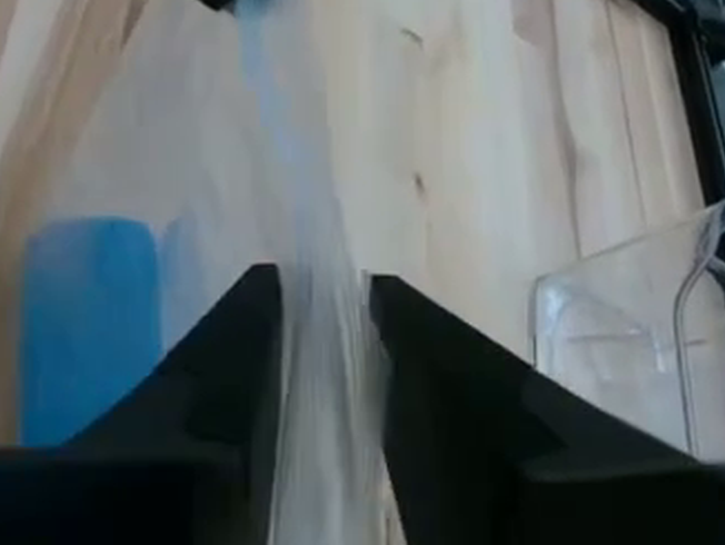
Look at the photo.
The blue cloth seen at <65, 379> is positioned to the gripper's left.
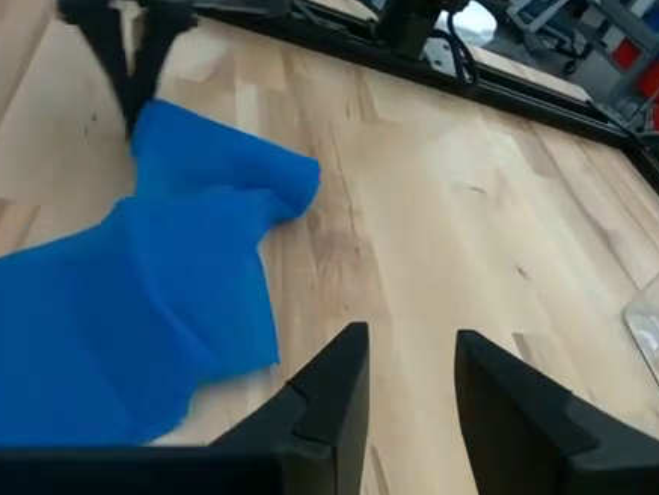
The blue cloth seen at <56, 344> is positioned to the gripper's left.
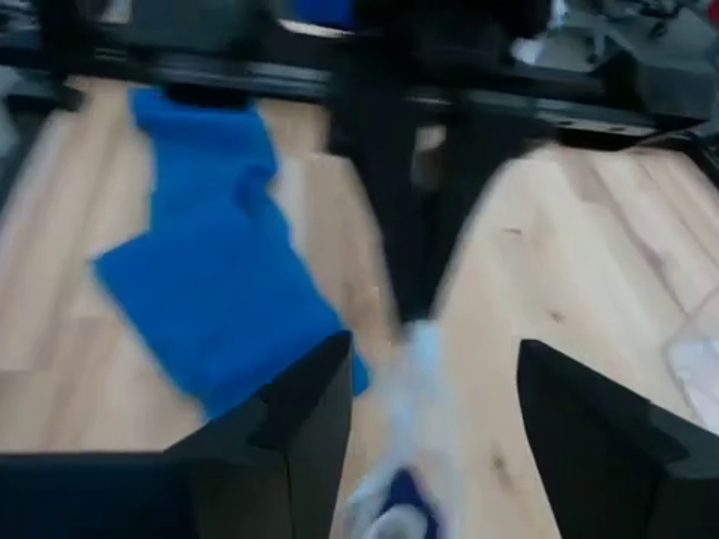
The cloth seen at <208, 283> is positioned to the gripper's left.
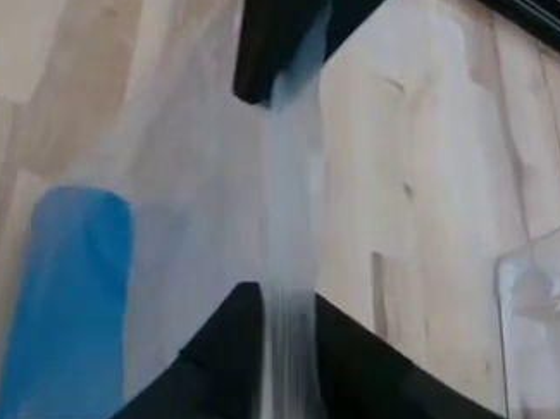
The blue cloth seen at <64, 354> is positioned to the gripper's left.
